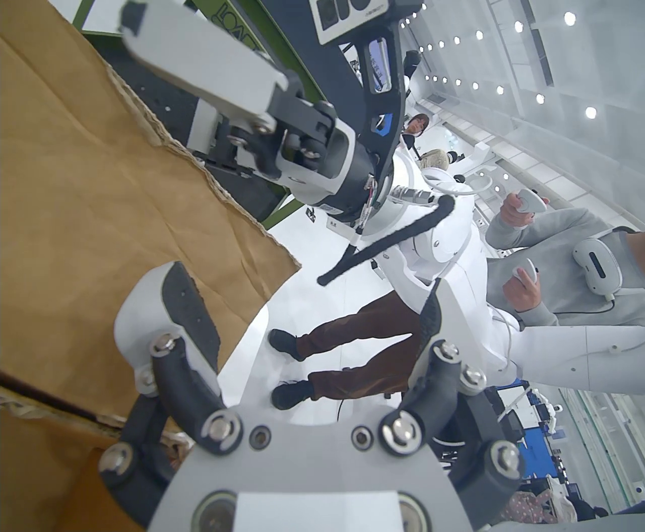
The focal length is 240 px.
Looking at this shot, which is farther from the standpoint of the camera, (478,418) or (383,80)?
(383,80)

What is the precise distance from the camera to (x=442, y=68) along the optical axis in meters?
5.037

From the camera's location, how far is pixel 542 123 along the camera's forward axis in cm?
361.6

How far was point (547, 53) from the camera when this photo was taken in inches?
110.97

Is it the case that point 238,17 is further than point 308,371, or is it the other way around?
point 308,371

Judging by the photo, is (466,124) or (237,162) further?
(466,124)

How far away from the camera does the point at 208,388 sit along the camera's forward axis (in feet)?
0.244

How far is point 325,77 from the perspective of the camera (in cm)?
86.8

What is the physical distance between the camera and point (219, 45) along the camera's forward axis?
0.251 ft

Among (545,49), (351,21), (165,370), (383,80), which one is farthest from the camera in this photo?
(545,49)

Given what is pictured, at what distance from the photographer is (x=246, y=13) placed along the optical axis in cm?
67.1

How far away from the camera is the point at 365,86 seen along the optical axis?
16.6cm

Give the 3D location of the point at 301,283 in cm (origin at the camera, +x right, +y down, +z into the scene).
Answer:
(-8.6, 10.5, 167.1)

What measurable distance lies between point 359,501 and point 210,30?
137 millimetres

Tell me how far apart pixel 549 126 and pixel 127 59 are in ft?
17.953

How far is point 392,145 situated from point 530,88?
545.3 cm

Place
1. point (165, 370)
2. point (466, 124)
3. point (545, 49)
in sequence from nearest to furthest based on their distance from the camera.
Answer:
1. point (165, 370)
2. point (545, 49)
3. point (466, 124)

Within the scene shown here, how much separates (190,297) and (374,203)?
0.438ft

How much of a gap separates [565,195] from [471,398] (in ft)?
17.603

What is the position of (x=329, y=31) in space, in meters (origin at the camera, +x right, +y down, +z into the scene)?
(0.010, -0.148, 0.142)

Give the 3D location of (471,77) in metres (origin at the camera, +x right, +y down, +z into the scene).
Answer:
(3.162, -3.803, 4.500)

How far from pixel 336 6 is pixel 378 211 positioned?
0.127 meters

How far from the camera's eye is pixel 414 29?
15.882 ft
